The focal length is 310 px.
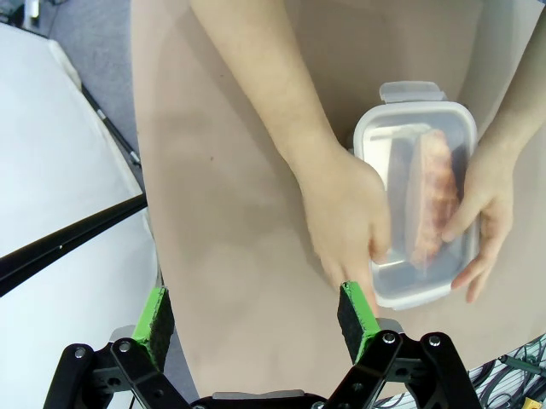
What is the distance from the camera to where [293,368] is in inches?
14.48

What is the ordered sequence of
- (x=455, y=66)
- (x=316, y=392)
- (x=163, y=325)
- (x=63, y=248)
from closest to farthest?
(x=163, y=325)
(x=455, y=66)
(x=316, y=392)
(x=63, y=248)

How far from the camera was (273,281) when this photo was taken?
339 mm

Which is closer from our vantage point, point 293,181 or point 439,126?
point 439,126

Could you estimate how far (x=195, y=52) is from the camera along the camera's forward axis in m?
0.285

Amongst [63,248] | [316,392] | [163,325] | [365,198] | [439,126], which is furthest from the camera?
[63,248]

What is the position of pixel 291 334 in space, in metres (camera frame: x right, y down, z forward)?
(0.030, 0.150, 0.355)

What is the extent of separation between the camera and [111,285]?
2.641ft

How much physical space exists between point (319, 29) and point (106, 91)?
1.163m

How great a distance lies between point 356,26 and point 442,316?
0.375 metres

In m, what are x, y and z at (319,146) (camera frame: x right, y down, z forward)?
(0.039, -0.047, 0.220)

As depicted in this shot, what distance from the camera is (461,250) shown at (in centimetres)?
29.2

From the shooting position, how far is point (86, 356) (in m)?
0.085

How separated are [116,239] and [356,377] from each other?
0.944 meters

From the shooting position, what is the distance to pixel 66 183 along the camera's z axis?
76.8 centimetres

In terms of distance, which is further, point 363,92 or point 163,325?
point 363,92

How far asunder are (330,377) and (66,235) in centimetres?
46.7

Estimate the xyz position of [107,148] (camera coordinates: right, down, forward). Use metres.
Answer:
(-0.625, -0.246, 1.098)

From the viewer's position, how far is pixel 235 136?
0.304m

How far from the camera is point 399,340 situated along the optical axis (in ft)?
0.314

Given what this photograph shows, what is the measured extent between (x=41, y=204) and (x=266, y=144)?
0.664 metres

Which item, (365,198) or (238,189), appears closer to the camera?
(365,198)

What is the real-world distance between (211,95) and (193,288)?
21.2 cm
